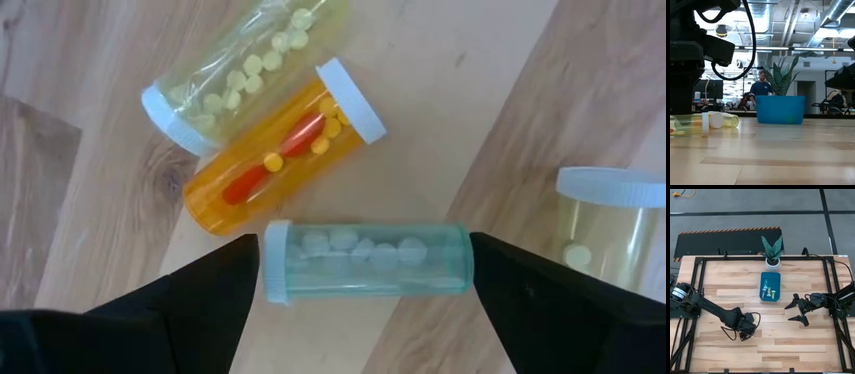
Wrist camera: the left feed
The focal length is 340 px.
Input: How wide should I open the fingers to get around the pill bottles at pixel (363, 263)? Round it.
Output: roughly 0.02 metres
Input: Tell me the actual length of the pill bottles at pixel (363, 263). Round it.
Output: roughly 0.06 metres
Input: How far is the pill bottles at pixel (363, 263) from me, looking through this camera? Round it.
Output: roughly 0.10 metres
